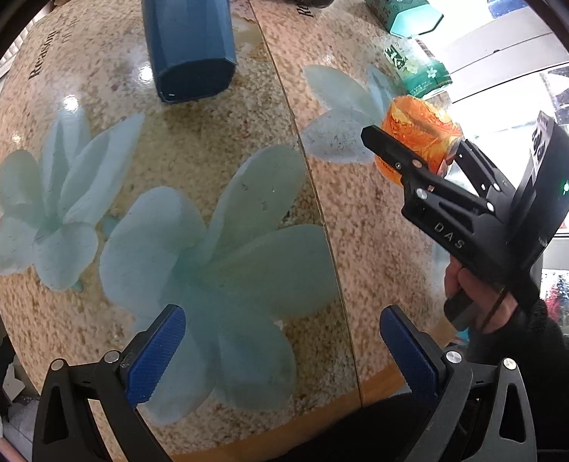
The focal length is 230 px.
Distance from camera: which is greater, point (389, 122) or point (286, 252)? point (286, 252)
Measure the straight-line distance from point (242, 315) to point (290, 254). approximately 5.8 cm
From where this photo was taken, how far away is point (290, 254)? approximately 17.4 cm
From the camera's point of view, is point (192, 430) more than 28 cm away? no
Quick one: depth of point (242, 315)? approximately 16.0 cm
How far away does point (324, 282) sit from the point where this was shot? approximately 18.3 cm
